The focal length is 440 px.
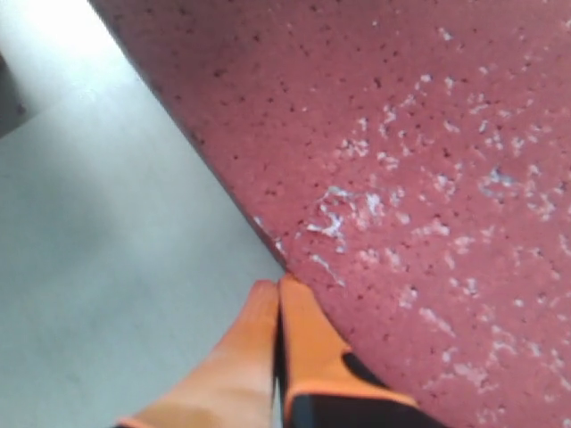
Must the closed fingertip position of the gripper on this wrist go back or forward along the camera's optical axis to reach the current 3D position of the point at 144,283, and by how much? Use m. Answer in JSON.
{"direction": "forward", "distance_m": 0.037}

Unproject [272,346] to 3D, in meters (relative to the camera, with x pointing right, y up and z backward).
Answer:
(-0.002, -0.029, -0.084)

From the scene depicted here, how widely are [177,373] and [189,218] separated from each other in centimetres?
5.3

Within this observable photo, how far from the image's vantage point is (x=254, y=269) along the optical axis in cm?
15.8

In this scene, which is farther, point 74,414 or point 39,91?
point 39,91

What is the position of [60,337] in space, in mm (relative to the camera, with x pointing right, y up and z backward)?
(-78, -49, -154)

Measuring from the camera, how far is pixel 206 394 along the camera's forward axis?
0.066 metres

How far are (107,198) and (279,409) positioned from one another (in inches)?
3.98

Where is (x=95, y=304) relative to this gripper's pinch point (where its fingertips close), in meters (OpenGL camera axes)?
(-0.066, -0.007, -0.036)

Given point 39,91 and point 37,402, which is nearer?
point 37,402

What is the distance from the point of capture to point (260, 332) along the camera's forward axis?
87 millimetres

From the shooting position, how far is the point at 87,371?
151mm

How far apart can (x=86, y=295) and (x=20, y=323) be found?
2.4 centimetres

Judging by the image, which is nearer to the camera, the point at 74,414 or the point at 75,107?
the point at 74,414

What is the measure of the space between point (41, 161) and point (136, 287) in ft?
0.200

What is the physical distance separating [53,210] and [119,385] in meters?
0.067

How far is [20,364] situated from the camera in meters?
0.152

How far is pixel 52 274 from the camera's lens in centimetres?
15.8

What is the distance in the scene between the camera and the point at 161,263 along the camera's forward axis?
0.522ft

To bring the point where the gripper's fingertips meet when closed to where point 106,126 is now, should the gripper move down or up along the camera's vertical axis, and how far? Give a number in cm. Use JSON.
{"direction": "up", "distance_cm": 5.8}

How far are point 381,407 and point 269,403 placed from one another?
0.016 m

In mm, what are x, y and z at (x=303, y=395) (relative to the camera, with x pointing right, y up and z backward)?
(3, -30, -66)

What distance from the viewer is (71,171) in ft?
0.547

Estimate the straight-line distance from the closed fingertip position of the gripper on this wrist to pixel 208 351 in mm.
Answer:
47

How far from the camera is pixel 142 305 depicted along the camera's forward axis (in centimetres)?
15.6
